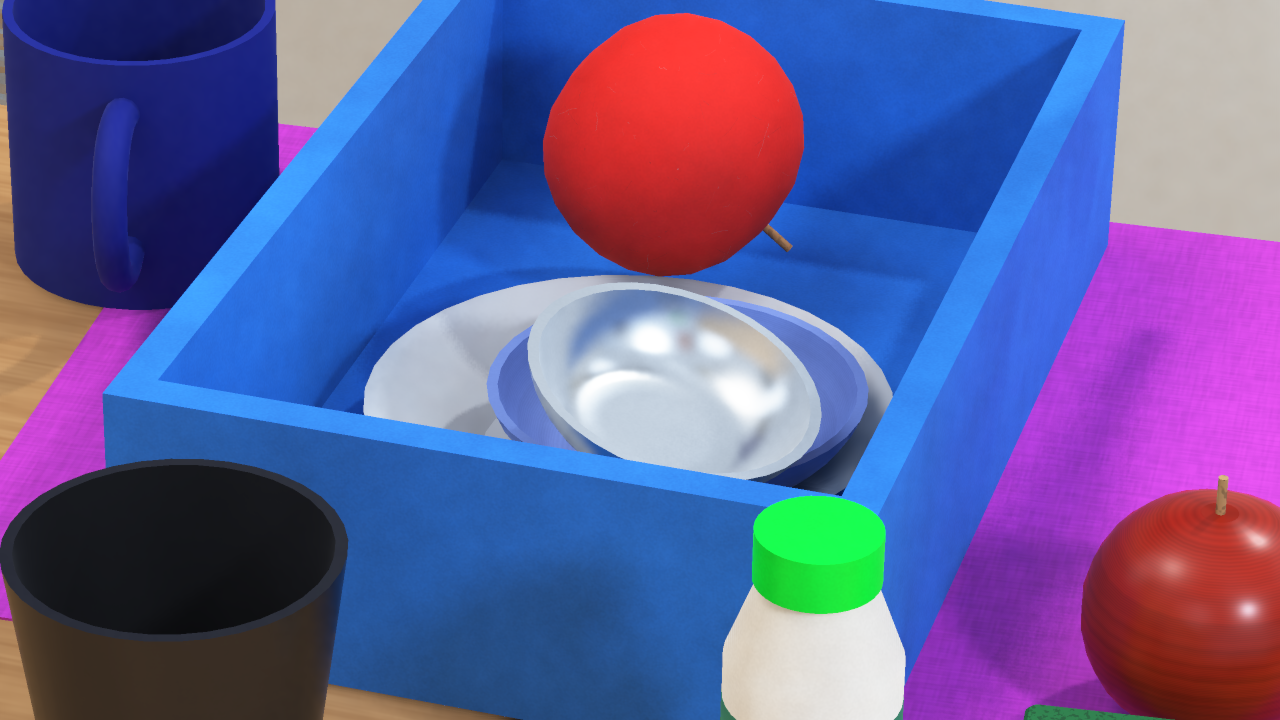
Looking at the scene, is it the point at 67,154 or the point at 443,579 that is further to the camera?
the point at 67,154

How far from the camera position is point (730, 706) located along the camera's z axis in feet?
3.53

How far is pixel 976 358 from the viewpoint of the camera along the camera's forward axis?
123.0cm

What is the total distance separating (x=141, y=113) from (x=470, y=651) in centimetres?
23.5

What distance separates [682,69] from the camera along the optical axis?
4.314 ft

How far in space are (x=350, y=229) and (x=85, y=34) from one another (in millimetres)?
136

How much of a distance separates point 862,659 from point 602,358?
8.17 inches

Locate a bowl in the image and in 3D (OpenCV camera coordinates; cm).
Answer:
(672, 382), at (0.9, 0.6, 125.3)

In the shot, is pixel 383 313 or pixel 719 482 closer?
pixel 719 482

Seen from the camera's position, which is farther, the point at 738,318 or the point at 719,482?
the point at 738,318

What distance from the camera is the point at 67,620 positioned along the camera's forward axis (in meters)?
1.06

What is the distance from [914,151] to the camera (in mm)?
1410

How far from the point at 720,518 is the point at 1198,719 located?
0.427ft

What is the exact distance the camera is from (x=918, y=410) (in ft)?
3.87

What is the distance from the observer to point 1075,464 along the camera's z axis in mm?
1304

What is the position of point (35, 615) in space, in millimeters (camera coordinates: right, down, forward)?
(-138, 58, 1070)

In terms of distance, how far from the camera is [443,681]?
46.85 inches

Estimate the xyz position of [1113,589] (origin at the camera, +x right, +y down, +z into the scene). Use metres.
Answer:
(0.118, 0.057, 1.164)
